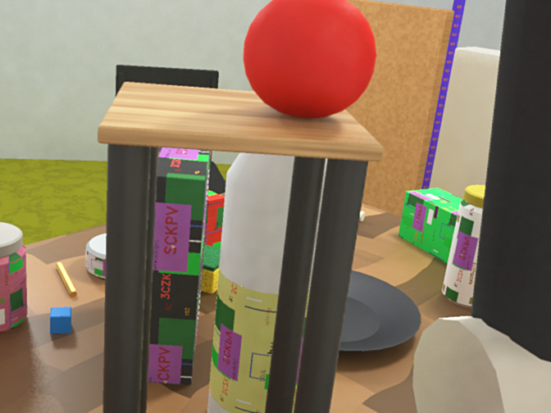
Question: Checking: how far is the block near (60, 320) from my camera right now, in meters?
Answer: about 0.697 m

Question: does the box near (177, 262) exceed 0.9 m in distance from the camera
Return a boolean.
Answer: false

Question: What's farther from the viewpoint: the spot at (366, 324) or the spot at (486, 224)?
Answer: the spot at (366, 324)

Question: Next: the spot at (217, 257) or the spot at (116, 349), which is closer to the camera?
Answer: the spot at (116, 349)

